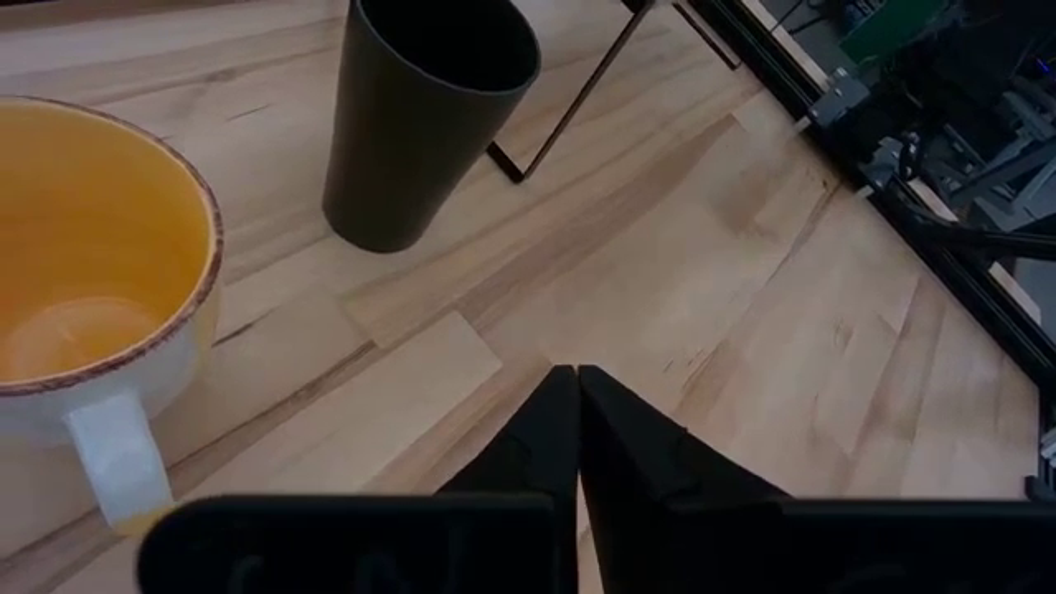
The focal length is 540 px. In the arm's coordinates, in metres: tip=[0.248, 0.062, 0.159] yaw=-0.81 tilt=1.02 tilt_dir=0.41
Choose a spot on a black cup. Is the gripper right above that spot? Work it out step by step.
Black cup: at (441, 55)
Where the gripper would land: (377, 529)
Offset right in the image ~ -0.025 m (measured in the arm's xy plane; from this camera angle, the point appears right of the landing spot)
Offset up in the image ~ 0.187 m
Image right, in the arm's axes = (cos(yaw), sin(yaw)) = (cos(-0.81), sin(-0.81)) = (0.689, -0.724)
Image up, in the arm's axes = (-sin(yaw), cos(yaw)) = (0.724, 0.689)
Move = offset right * image right + offset up * image up = -0.025 * (0.689, -0.724) + 0.187 * (0.724, 0.689) = (0.118, 0.147) m
New position = tip + move = (0.248, 0.062) + (0.118, 0.147) = (0.366, 0.209) m
Length of the move = sqrt(0.118**2 + 0.147**2) = 0.189 m
Lined up (within 0.02 m)? 0.189 >= 0.02, so no
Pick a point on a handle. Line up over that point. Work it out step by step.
Handle: at (108, 426)
Where the gripper would land: (377, 529)
Offset right in the image ~ -0.091 m
Offset up in the image ~ 0.003 m
Image right, in the arm's axes = (cos(yaw), sin(yaw)) = (cos(-0.81), sin(-0.81)) = (0.689, -0.724)
Image up, in the arm's axes = (-sin(yaw), cos(yaw)) = (0.724, 0.689)
Move = offset right * image right + offset up * image up = -0.091 * (0.689, -0.724) + 0.003 * (0.724, 0.689) = (-0.061, 0.068) m
New position = tip + move = (0.248, 0.062) + (-0.061, 0.068) = (0.187, 0.130) m
Length of the move = sqrt((-0.061)**2 + 0.068**2) = 0.091 m
Lined up already (within 0.02 m)? 0.091 >= 0.02, so no
